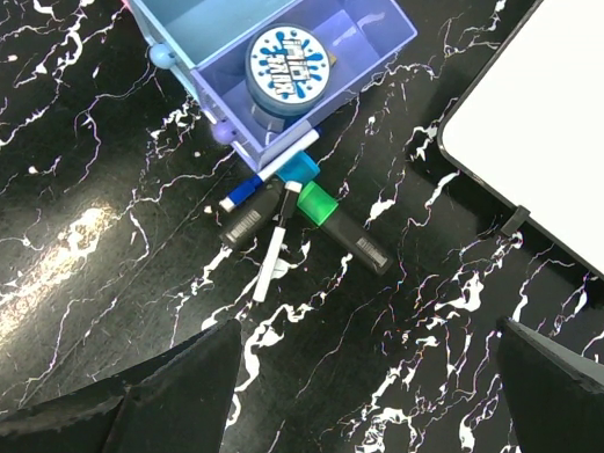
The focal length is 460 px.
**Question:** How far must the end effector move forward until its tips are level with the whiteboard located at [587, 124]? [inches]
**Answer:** 10.6

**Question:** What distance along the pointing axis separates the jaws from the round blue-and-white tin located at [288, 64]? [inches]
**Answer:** 10.2

